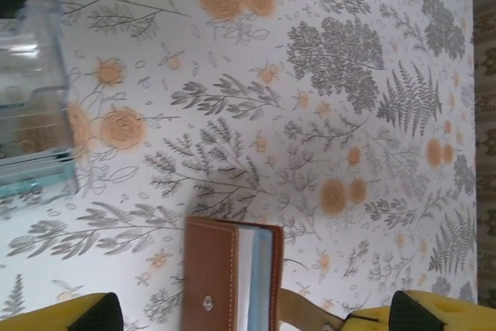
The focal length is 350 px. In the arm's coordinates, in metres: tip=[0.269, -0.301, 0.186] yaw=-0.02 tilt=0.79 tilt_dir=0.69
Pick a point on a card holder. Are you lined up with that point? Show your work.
Card holder: pixel (211, 238)
Going straight down, the gripper lands at: (99, 240)
Gap right in the picture ≈ 0.057 m
Gap up in the picture ≈ 0.001 m
Picture right, in the arm's axes = (cos(yaw), sin(yaw)) = (cos(-0.02), sin(-0.02)) = (1.000, -0.020)
Picture up, in the arm's axes = (-sin(yaw), cos(yaw)) = (0.020, 1.000)
Move = gap right * picture right + gap up * picture up = 0.057 * (1.000, -0.020) + 0.001 * (0.020, 1.000) = (0.057, 0.000) m
New position = tip + move = (0.269, -0.301) + (0.057, 0.000) = (0.326, -0.301) m
Length of the move = sqrt(0.057^2 + 0.000^2) = 0.057 m
Lined up (within 0.02 m)? 0.057 >= 0.02, so no
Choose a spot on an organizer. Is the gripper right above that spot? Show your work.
Organizer: pixel (16, 137)
Going straight down, the gripper lands at: (99, 240)
Gap right in the picture ≈ -0.046 m
Gap up in the picture ≈ 0.065 m
Picture right, in the arm's axes = (cos(yaw), sin(yaw)) = (cos(-0.02), sin(-0.02)) = (1.000, -0.020)
Picture up, in the arm's axes = (-sin(yaw), cos(yaw)) = (0.020, 1.000)
Move = gap right * picture right + gap up * picture up = -0.046 * (1.000, -0.020) + 0.065 * (0.020, 1.000) = (-0.045, 0.066) m
New position = tip + move = (0.269, -0.301) + (-0.045, 0.066) = (0.224, -0.235) m
Length of the move = sqrt((-0.045)^2 + 0.066^2) = 0.080 m
Lined up (within 0.02 m)? 0.080 >= 0.02, so no
